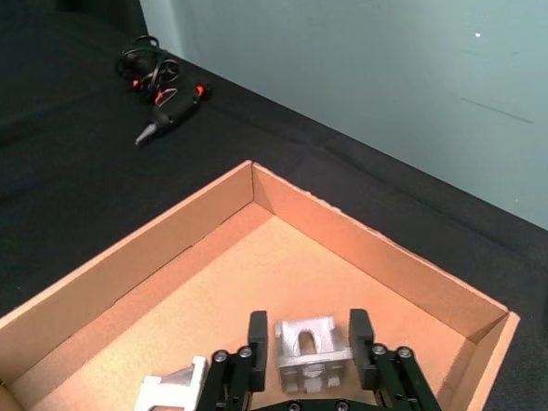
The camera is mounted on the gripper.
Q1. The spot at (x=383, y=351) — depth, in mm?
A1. 141 mm

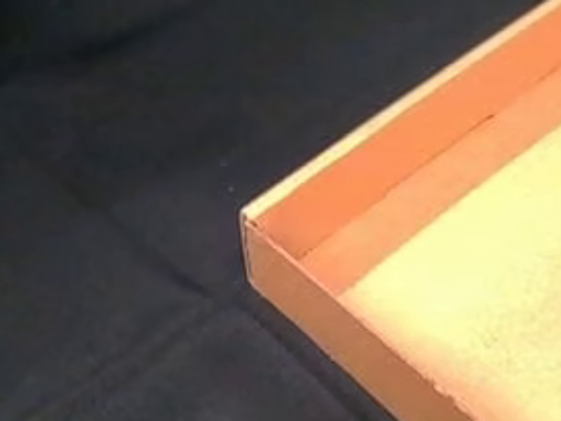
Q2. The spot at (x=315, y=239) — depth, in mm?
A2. 305 mm

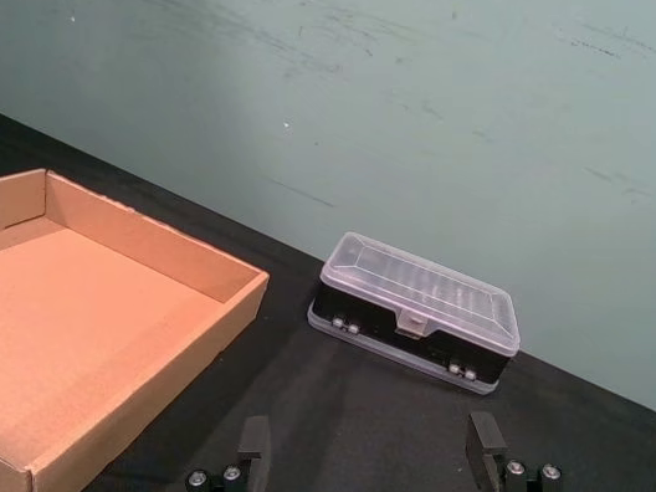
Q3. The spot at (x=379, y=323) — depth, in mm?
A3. 363 mm

